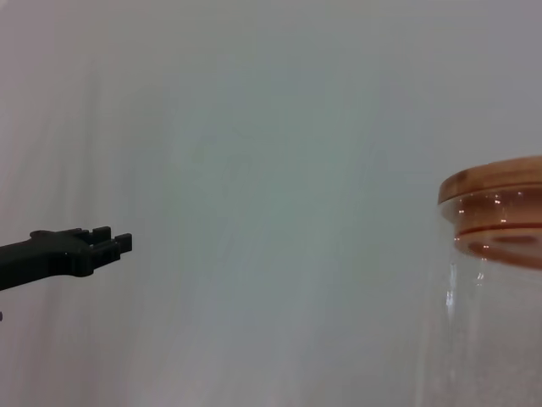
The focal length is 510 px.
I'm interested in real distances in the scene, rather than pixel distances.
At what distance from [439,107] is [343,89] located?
0.283 ft

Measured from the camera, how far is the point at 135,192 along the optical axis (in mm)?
504

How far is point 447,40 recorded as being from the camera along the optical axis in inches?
18.40

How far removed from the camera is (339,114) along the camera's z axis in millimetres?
470

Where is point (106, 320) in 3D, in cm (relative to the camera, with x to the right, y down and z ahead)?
(-16.0, 10.8, 48.4)

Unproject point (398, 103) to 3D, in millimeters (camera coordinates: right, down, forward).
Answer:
(110, -92, 465)

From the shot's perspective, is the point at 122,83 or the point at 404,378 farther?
the point at 122,83

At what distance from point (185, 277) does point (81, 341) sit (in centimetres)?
11.5

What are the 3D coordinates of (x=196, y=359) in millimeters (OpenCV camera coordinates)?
(-72, 138, 460)

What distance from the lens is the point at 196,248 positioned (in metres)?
0.479

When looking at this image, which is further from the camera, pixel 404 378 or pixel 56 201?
pixel 56 201

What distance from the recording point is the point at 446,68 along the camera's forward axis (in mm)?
463

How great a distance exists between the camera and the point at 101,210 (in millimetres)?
510

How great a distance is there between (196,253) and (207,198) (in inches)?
2.08

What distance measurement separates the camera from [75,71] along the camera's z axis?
1.809 ft

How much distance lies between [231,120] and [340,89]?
0.107 m

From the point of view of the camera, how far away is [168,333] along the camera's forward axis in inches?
18.49

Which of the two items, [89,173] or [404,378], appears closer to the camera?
[404,378]

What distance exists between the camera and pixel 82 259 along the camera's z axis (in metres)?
0.342

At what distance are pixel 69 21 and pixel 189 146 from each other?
0.209 m

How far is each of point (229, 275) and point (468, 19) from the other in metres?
0.316
